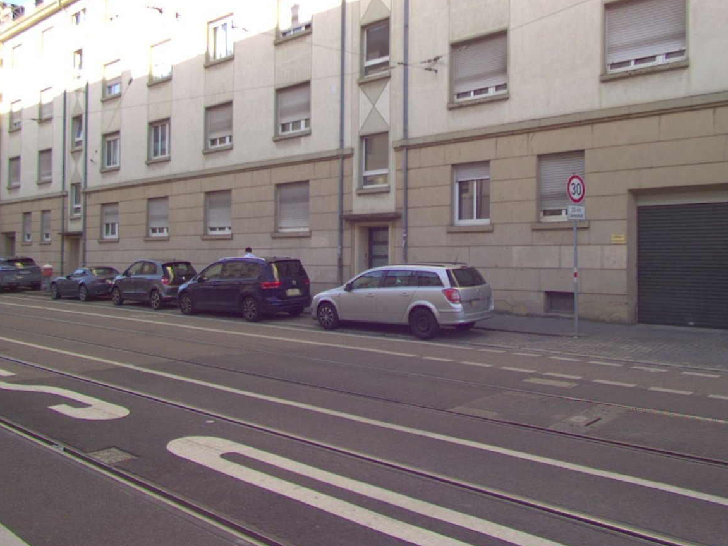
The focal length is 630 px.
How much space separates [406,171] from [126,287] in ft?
32.9

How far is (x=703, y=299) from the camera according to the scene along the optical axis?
13.4 meters

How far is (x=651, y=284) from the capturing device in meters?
14.0

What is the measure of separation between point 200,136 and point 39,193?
14989 millimetres

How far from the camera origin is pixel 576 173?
14.9m

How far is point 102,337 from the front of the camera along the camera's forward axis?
11658 millimetres

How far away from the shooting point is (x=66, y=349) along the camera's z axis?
1004cm

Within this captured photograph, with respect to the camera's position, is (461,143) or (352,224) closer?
(461,143)

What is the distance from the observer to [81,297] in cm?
2272

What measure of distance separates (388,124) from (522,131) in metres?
4.34

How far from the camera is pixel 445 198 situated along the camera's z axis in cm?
1702

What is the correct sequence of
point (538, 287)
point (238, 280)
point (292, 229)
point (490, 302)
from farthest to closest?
point (292, 229)
point (238, 280)
point (538, 287)
point (490, 302)

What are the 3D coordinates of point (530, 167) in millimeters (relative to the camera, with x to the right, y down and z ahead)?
(4095, -2529, 15431)

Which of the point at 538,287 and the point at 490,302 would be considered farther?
the point at 538,287

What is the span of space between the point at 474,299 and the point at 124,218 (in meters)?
20.4

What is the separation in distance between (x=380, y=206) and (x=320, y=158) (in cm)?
294

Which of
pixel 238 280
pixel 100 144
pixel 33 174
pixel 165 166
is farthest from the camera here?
pixel 33 174

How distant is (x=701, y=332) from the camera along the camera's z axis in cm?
1293

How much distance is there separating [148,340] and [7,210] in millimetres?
31352

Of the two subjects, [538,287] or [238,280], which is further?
[238,280]

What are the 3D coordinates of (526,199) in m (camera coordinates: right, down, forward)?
(4.00, -1.76, 15.49)

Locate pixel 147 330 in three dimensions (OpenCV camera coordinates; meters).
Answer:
(-4.47, 1.15, 13.05)

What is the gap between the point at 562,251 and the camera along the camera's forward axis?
14.9 metres
